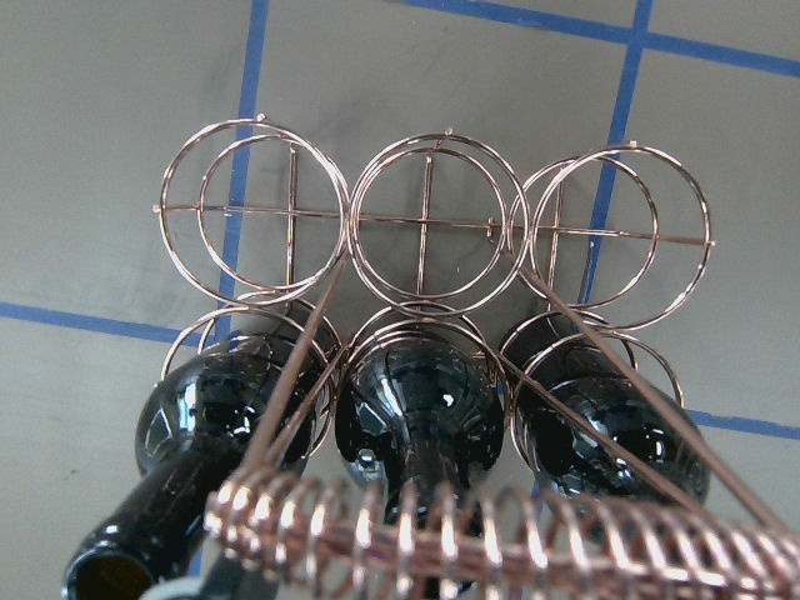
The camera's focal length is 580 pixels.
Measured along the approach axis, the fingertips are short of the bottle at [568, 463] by 8 centimeters.
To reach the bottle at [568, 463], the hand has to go right.
